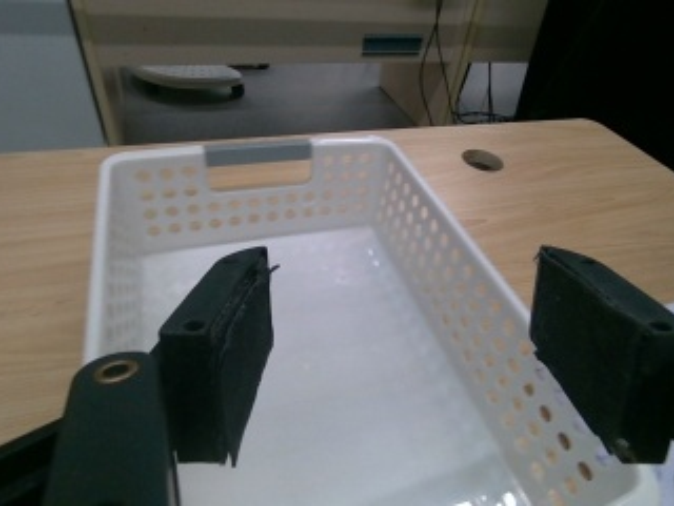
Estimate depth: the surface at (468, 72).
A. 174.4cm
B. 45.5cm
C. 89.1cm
A
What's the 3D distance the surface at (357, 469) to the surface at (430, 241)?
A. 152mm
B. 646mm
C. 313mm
A
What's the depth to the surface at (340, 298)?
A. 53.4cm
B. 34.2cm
B
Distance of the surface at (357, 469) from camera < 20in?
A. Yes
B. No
A
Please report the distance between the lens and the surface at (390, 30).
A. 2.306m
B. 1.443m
B
